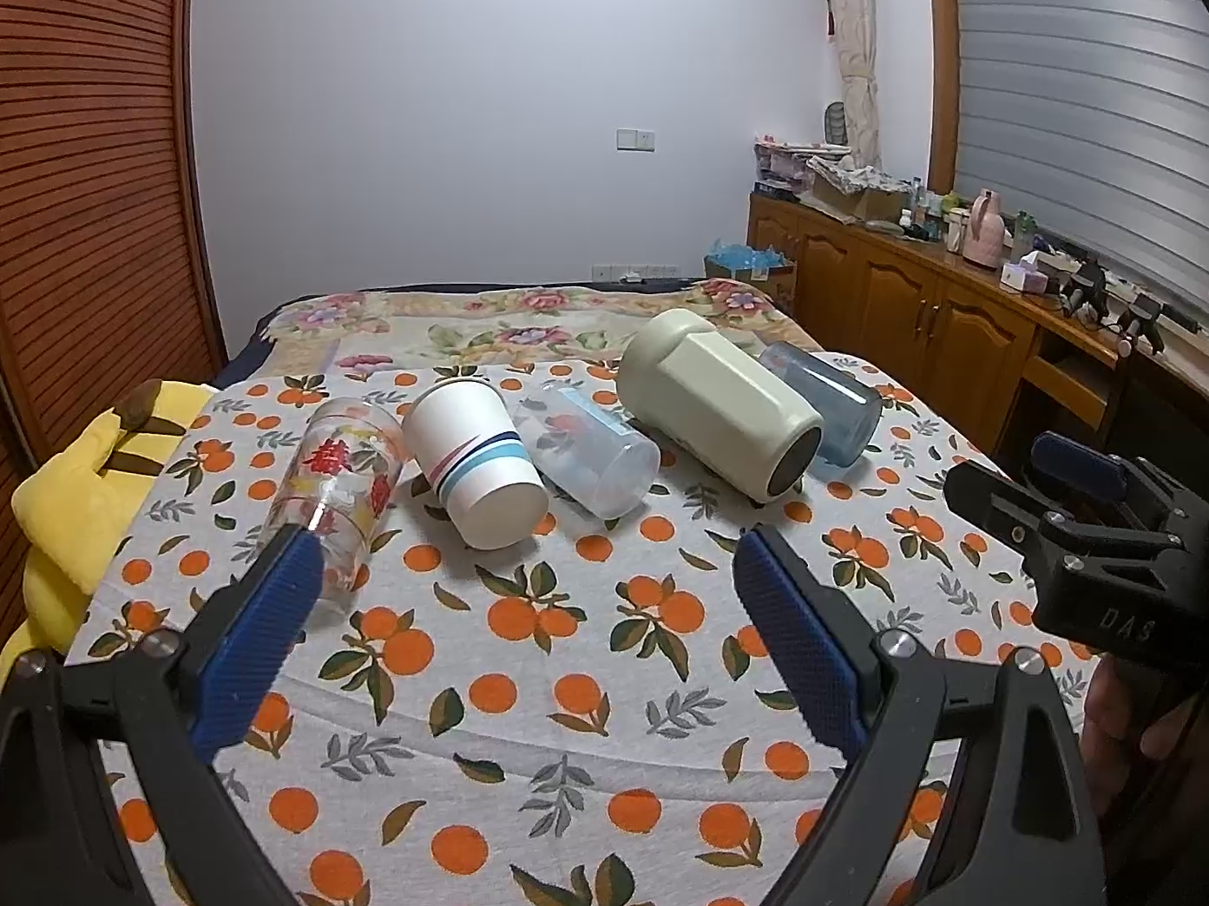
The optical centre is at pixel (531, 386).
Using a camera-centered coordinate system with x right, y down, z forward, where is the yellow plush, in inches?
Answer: [-17.5, 4.2, 15.1]
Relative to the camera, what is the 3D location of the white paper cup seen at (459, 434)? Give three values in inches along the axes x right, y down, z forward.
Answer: [-1.5, 1.1, 11.4]
